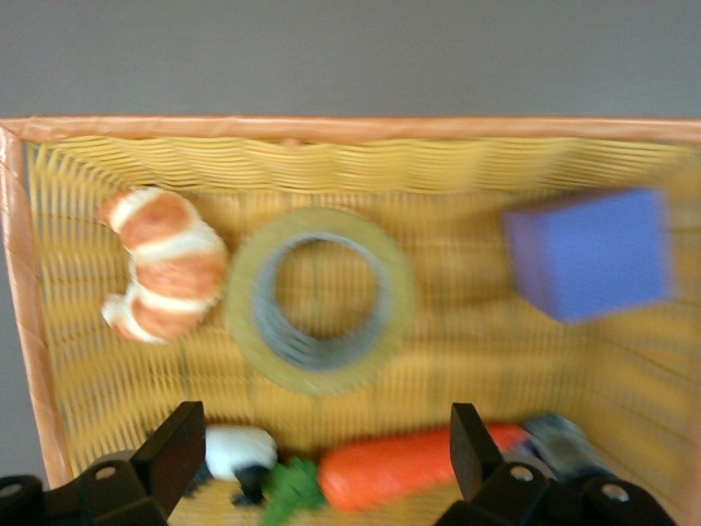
From fingertips to the tray near [21, 329], what's the distance? Give it in cm. Use a full sentence.
Measured at the fingertips, my distance to the tray near [21, 329] is 19.8 centimeters.
